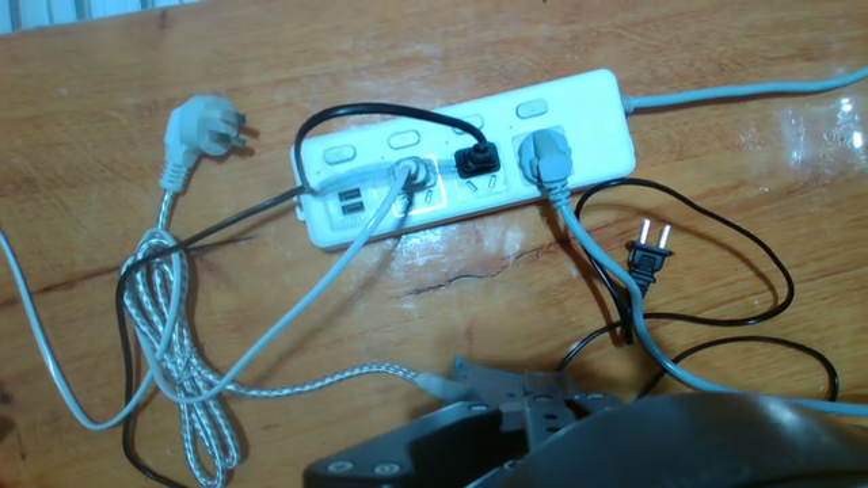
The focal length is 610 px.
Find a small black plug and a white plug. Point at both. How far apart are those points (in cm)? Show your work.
Small black plug: pixel (648, 255), depth ≈ 40.3 cm
White plug: pixel (206, 121), depth ≈ 38.8 cm
Gap across the image ≈ 29.7 cm
Depth gap = 40.3 − 38.8 = 1.5 cm
Distance = √(gap across the image² + depth gap²) = √(29.7² + 1.5²) = 29.7 cm
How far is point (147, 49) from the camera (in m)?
0.422
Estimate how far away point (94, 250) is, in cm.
41.6
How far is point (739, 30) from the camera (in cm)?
42.8
